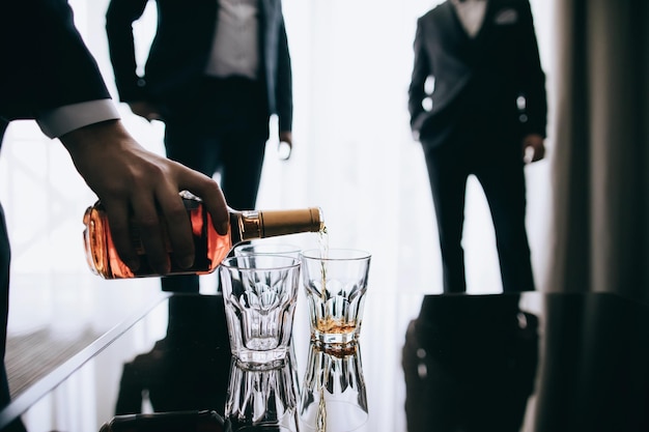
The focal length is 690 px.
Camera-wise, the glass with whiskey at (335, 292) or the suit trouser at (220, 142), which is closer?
the glass with whiskey
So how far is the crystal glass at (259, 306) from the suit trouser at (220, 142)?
120.7 cm
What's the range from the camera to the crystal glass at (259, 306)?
81.4 cm
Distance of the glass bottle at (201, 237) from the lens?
85.9 cm
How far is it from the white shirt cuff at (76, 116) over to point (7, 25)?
13.8 cm
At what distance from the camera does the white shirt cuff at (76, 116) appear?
84.3 cm
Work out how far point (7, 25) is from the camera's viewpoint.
84.2 cm
